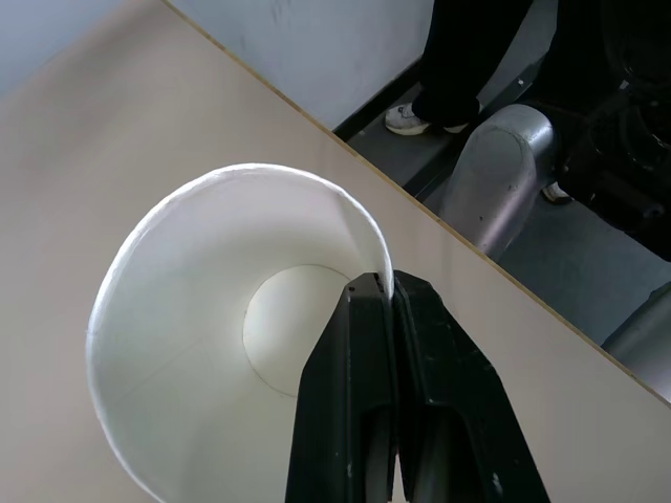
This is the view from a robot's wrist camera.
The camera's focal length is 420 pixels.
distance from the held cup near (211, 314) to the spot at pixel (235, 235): 3.3 centimeters
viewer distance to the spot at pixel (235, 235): 11.5 centimeters
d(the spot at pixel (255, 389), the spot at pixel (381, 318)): 8.2 centimeters
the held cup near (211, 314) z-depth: 13.3 centimeters
